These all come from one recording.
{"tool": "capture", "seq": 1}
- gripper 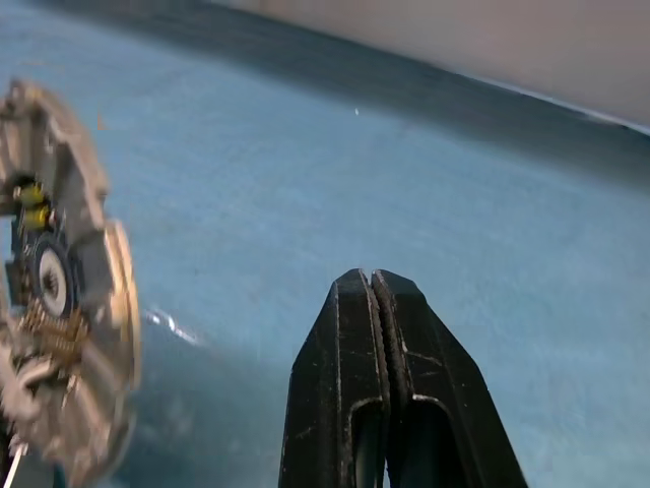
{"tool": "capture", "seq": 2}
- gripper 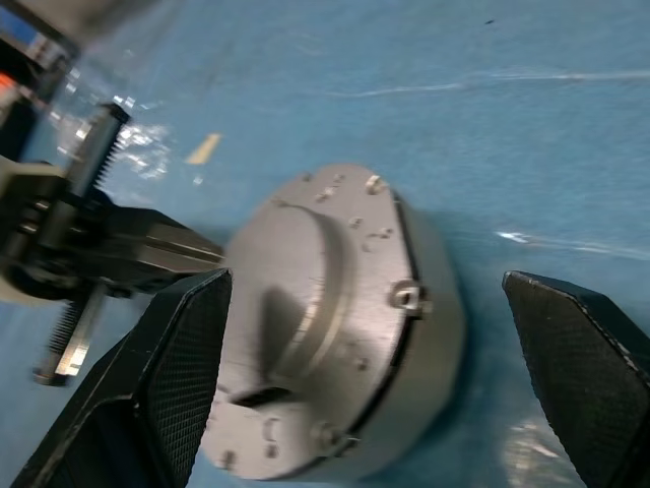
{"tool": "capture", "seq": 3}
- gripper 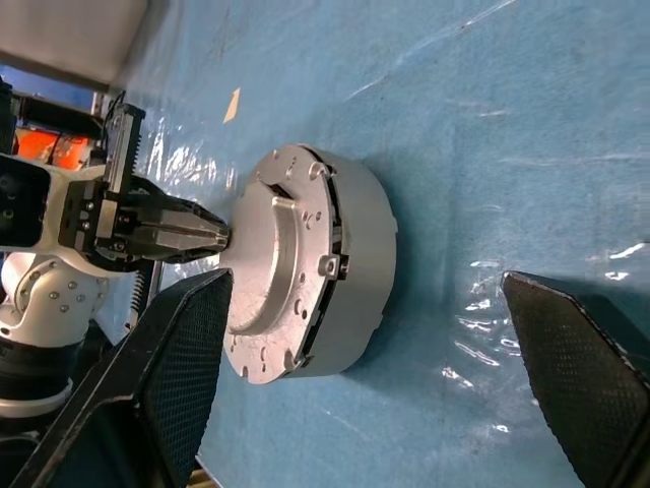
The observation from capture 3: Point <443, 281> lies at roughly 13.4 centimetres from the camera.
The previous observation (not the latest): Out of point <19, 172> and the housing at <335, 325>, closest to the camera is the housing at <335, 325>.
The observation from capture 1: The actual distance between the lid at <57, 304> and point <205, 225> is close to 14.0 centimetres.
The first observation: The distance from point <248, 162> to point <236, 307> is 13.3 centimetres.
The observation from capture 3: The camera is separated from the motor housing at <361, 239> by 13.4 centimetres.
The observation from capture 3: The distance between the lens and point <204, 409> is 8.2 centimetres.
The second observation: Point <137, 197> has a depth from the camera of 33.7 centimetres.
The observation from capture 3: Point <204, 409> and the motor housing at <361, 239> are 7.3 centimetres apart.
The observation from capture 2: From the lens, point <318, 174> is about 13.7 centimetres away.
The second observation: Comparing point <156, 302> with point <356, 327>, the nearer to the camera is point <156, 302>.
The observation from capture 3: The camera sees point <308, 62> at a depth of 22.3 centimetres.
